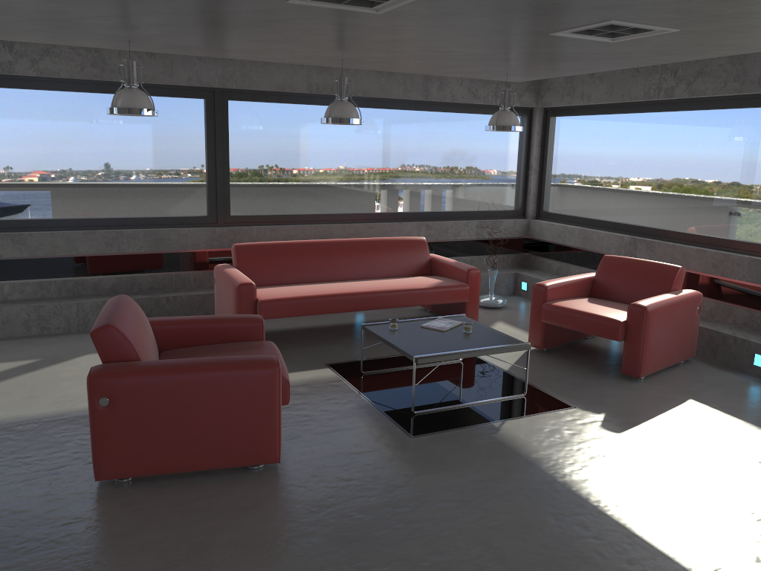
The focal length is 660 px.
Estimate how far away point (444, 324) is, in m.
5.566
